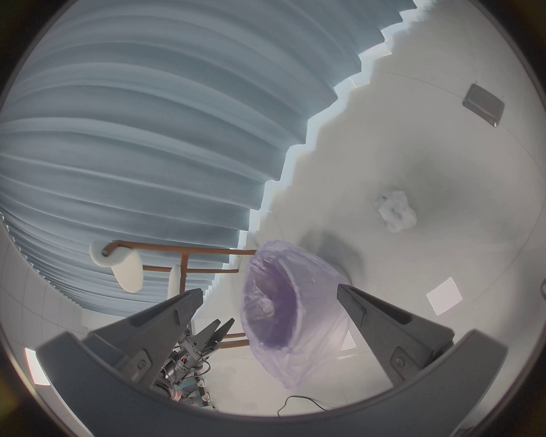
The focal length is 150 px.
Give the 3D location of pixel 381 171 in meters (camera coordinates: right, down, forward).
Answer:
(0.308, -0.133, 0.346)

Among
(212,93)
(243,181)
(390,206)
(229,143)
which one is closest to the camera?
(390,206)

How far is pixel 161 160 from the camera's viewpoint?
0.508 m

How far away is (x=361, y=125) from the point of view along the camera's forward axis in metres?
0.404

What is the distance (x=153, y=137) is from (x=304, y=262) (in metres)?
0.609

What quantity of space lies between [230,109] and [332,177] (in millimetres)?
445

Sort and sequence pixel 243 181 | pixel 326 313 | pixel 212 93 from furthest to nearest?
pixel 243 181 → pixel 212 93 → pixel 326 313

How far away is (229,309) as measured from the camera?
1027mm

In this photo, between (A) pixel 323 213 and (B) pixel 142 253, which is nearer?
(A) pixel 323 213

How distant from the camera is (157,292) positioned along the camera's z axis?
4.012 ft

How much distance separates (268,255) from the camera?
31.2 cm

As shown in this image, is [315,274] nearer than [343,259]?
Yes

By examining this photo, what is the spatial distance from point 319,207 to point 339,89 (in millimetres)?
541

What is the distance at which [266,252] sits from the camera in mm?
324

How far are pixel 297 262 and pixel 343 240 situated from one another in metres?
0.229

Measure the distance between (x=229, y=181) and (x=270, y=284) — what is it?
532 millimetres

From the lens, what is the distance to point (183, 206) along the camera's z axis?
2.265ft

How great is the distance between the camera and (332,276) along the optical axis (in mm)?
249

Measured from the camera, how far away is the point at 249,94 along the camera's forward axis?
42.1 cm

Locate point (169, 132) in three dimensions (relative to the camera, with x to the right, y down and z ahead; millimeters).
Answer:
(-361, -303, 403)

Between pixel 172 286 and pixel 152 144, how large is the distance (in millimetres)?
565

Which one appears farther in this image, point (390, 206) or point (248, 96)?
point (248, 96)

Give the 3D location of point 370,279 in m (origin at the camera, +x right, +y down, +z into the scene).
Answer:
(0.261, 0.160, 0.330)
